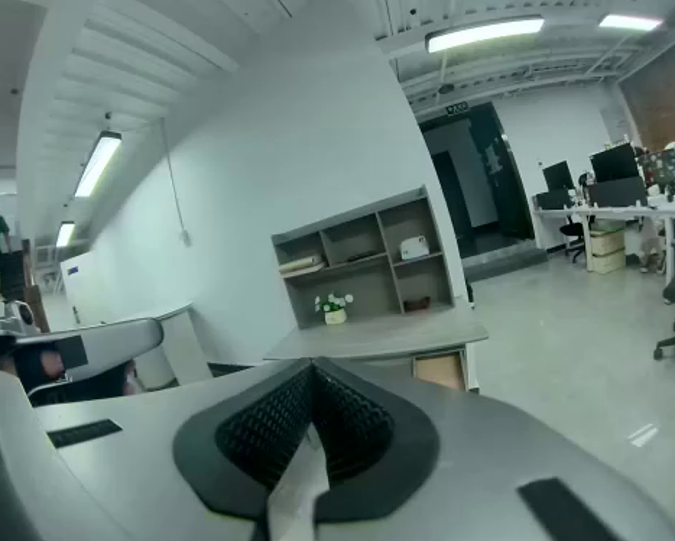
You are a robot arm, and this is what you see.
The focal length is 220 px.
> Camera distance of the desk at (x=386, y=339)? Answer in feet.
The z-distance from the camera to the desk at (x=386, y=339) is 3.0 feet.
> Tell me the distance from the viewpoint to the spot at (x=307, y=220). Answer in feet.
In camera coordinates, the spot at (x=307, y=220) has a depth of 4.1 feet.
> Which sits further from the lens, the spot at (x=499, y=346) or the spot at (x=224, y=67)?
Of the spot at (x=224, y=67) and the spot at (x=499, y=346), the more distant from the viewpoint is the spot at (x=499, y=346).
